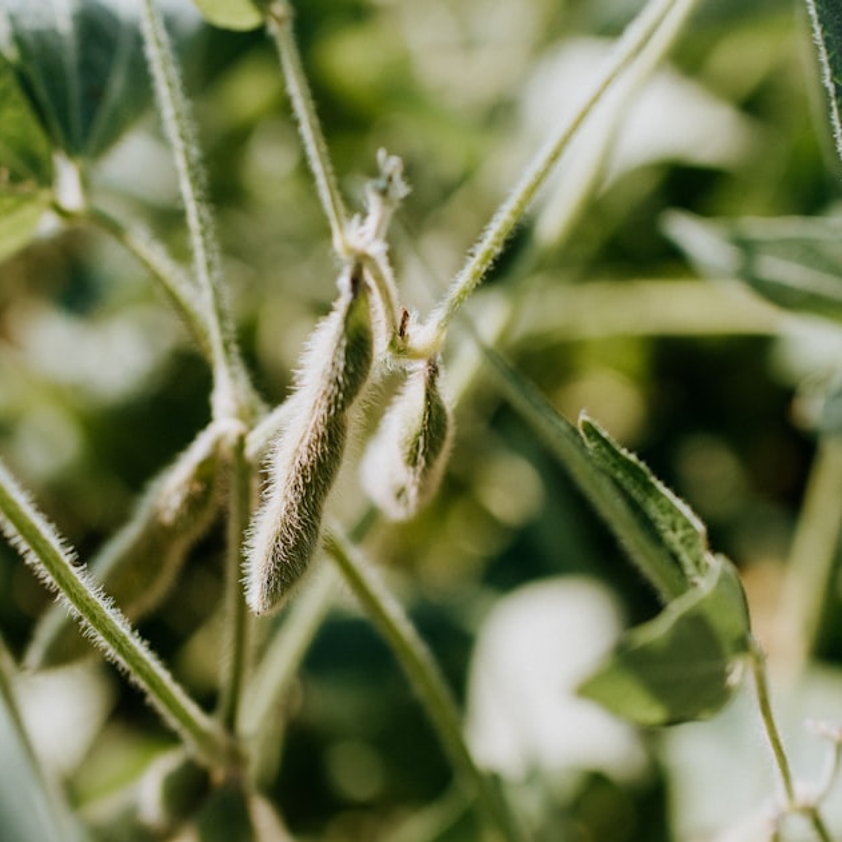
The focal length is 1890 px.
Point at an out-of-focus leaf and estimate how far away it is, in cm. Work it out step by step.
Location: (545, 687)
Opposite edges: (542, 581), (557, 794)
Apparent size = sqrt((557 - 542)**2 + (794 - 581)**2) = 214 px
Actual size ~ 4.3 cm
Depth = focal length * actual size / apparent size = 1890 * 4.3 / 214 = 38.0 cm
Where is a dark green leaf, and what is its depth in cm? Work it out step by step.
Location: (679, 655)
Opposite edges: (615, 713), (743, 597)
Apparent size = sqrt((743 - 615)**2 + (713 - 597)**2) = 173 px
Actual size ~ 2.1 cm
Depth = focal length * actual size / apparent size = 1890 * 2.1 / 173 = 22.9 cm
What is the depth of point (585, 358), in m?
0.452
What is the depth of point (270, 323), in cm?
46.4
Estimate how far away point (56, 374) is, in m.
0.457
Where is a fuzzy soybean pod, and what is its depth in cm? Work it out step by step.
Location: (310, 449)
Opposite edges: (258, 613), (356, 270)
Apparent size = sqrt((356 - 258)**2 + (613 - 270)**2) = 357 px
Actual size ~ 4.2 cm
Depth = focal length * actual size / apparent size = 1890 * 4.2 / 357 = 22.2 cm
